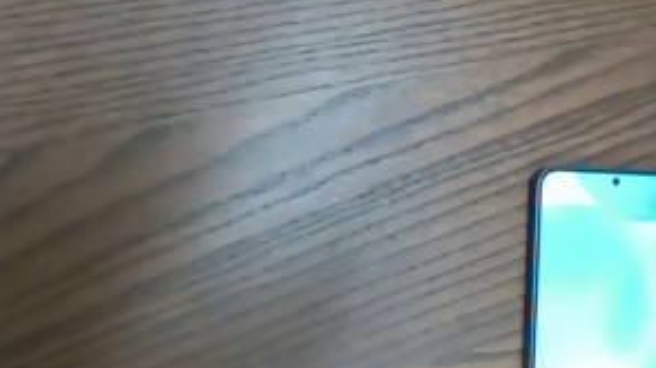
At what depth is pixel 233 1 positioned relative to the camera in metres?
0.297

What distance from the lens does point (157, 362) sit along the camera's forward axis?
0.288 metres

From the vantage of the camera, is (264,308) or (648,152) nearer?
(264,308)

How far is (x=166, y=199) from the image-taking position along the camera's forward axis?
29.1 cm

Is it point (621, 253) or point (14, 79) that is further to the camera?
point (621, 253)

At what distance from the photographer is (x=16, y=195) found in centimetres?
28.3

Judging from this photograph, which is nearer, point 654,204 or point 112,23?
point 112,23

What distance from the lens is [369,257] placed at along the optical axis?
0.991ft

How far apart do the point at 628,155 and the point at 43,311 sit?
0.833 ft

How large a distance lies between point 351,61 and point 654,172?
14.4 centimetres

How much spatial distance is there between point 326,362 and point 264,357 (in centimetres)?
2.6

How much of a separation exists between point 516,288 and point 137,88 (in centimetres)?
17.7

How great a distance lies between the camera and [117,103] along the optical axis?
11.39 inches

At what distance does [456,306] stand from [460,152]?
0.066 metres

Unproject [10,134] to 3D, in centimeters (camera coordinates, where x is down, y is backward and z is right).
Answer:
(-1.7, -28.3, -11.6)

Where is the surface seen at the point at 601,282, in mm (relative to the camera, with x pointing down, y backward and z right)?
(43, -308, 121)

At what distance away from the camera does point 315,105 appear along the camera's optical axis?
30.0 cm

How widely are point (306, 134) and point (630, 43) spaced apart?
0.154 m

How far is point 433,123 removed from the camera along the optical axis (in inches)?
12.09

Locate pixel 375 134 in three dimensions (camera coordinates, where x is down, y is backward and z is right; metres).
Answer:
(-0.020, -0.304, 0.021)

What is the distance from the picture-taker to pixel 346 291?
300mm
